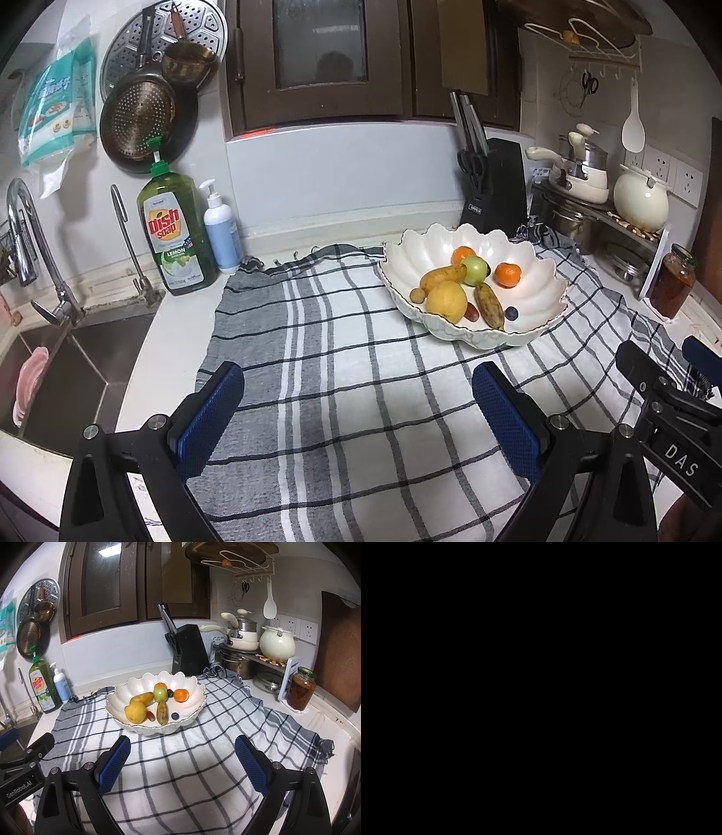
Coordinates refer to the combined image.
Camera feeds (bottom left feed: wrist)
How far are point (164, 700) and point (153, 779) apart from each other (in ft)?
0.799

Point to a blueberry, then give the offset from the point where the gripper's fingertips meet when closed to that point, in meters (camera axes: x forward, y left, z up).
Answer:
(175, 716), offset (0.238, 0.019, -0.013)

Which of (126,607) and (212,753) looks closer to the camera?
(212,753)

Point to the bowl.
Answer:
(155,704)

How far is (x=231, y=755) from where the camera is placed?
273 mm

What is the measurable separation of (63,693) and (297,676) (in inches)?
36.33

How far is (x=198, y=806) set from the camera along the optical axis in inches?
7.21

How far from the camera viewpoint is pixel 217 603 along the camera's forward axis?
0.604 m

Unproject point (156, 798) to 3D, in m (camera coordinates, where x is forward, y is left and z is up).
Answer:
(0.196, 0.046, -0.181)

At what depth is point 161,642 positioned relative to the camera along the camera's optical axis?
1.982 ft

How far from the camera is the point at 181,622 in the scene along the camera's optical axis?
0.597 m

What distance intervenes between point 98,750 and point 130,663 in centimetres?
42.4

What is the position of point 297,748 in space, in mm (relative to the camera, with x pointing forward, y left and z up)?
(248, -294, -131)

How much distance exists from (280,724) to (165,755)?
1.075 feet

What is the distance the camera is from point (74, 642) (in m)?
0.426

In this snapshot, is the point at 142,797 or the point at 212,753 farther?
the point at 212,753

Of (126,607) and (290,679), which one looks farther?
(126,607)

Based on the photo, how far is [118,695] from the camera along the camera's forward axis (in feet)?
1.339

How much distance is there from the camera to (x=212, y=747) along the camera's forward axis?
296 millimetres
